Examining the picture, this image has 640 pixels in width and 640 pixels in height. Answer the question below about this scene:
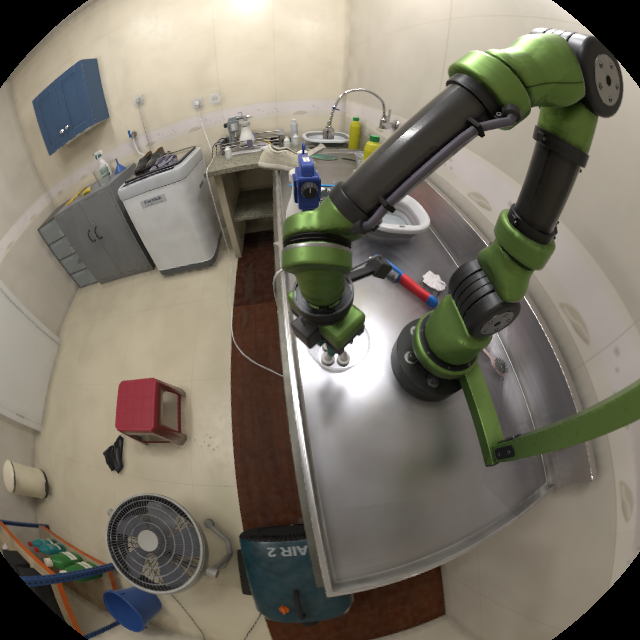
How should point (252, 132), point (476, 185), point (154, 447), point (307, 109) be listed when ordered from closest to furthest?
point (476, 185)
point (154, 447)
point (307, 109)
point (252, 132)

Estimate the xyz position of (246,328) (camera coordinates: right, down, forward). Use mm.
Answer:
(-456, 53, 1431)

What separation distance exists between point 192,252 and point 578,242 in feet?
6.533

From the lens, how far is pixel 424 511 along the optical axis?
11.50 inches

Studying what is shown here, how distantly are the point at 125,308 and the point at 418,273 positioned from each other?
2085mm

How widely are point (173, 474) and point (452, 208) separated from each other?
168.5cm

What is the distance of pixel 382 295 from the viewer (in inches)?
21.86

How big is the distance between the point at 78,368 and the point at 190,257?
135.3 cm

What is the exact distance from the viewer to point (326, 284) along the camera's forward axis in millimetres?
213

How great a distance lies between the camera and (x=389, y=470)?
1.120 feet

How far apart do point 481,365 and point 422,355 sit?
0.734 ft

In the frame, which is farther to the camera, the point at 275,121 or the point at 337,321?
the point at 275,121

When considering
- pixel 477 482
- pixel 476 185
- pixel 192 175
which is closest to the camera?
pixel 477 482

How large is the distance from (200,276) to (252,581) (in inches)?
76.17

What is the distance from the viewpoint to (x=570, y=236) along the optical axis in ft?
0.835

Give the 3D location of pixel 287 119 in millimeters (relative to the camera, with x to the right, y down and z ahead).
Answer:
(-244, -1506, 1334)

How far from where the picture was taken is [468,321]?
0.264 meters

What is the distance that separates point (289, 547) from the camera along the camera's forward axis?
585mm

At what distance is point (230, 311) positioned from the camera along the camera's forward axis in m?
1.504

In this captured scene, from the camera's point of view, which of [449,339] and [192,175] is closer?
[449,339]

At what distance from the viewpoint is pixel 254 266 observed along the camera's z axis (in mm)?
1739

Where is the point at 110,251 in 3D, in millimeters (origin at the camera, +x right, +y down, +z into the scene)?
(-1807, -591, 1433)

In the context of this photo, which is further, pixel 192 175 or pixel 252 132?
pixel 252 132
